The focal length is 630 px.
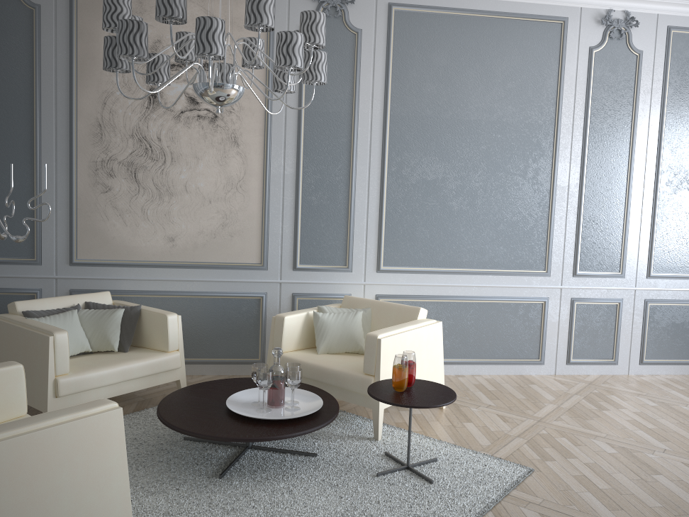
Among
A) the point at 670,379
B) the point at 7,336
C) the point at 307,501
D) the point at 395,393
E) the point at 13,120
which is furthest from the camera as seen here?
the point at 670,379

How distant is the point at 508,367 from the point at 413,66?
227 cm

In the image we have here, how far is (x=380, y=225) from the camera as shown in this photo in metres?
4.39

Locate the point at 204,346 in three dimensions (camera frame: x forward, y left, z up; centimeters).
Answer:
(433, 96, -60)

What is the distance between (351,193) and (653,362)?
2.65 meters

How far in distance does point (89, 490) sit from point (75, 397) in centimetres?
125

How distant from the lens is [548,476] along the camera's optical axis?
2975 millimetres

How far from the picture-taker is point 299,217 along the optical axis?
14.1ft

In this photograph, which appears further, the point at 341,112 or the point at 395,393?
the point at 341,112

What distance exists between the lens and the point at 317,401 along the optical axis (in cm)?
312

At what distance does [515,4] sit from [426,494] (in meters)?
3.33

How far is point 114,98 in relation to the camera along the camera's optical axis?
408 centimetres

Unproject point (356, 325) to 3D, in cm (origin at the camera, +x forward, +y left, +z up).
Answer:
(383, -7, -41)

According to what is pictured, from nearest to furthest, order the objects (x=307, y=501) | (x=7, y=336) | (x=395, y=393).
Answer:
(x=307, y=501), (x=395, y=393), (x=7, y=336)

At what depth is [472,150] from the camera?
442cm

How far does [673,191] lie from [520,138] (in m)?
1.26

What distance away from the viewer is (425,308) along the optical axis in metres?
4.50

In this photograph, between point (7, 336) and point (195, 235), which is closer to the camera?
point (7, 336)

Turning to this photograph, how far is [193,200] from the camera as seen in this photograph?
4.21 metres

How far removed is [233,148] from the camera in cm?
421

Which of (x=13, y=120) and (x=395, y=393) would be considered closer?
(x=395, y=393)

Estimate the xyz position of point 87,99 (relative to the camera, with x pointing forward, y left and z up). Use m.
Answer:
(4.05, 1.66, 1.03)

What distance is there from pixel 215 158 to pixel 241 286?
88 centimetres
